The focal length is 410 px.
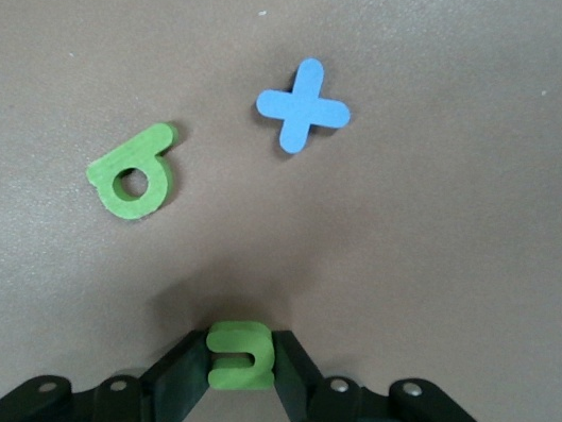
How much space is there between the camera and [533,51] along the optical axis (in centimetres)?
13.7

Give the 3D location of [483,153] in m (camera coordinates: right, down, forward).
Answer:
(0.069, -0.020, 0.143)

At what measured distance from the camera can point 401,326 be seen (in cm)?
15.3

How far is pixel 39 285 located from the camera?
0.478ft

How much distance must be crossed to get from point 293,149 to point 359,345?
0.08m

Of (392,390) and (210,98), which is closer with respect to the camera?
(392,390)

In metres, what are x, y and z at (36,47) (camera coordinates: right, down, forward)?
(-0.080, -0.054, 0.132)

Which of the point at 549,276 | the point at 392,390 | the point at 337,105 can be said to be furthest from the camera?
the point at 549,276

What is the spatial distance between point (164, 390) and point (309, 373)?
42mm

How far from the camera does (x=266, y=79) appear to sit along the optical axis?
13.6 centimetres

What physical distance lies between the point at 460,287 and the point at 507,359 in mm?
35

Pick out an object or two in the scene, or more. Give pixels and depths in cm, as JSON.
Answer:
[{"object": "small green hooked letter", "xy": [240, 354], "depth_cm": 15.0}]

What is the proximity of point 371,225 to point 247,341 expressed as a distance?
0.195ft

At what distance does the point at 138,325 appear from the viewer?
0.15 metres

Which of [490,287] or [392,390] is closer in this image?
[392,390]

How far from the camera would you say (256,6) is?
0.13 m

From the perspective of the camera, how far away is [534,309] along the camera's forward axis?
0.15 metres

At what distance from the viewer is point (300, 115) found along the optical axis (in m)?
0.13
